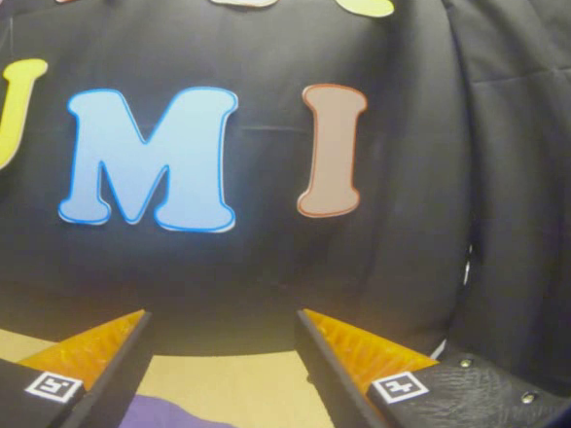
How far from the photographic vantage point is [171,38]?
1.801 ft

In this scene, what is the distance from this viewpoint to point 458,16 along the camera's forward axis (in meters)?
0.67

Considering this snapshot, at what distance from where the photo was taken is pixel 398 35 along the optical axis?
2.322ft

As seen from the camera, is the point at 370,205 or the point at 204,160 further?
the point at 370,205

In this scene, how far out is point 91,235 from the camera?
532mm

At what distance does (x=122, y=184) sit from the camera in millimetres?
525

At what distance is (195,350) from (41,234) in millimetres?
451

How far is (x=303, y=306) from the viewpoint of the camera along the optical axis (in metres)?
0.71

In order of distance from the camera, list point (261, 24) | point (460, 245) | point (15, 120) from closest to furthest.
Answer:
point (15, 120)
point (261, 24)
point (460, 245)

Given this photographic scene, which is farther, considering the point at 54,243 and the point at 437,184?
the point at 437,184

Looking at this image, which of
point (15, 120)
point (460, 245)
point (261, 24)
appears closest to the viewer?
point (15, 120)

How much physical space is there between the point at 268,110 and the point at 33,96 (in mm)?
530

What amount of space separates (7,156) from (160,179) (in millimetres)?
365

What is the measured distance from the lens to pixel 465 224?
72.1cm

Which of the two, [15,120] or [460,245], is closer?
[15,120]

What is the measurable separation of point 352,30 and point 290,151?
1.369 ft

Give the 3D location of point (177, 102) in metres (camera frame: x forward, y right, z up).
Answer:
(0.547, -0.208, 0.246)

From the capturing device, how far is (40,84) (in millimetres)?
468

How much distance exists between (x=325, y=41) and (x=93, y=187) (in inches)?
25.33

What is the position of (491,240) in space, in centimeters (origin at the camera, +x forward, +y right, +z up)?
(63.9, 50.3, -9.2)

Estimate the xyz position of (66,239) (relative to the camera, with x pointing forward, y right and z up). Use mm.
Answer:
(519, -434, -76)

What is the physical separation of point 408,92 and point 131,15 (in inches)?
28.73

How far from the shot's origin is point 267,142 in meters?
0.61
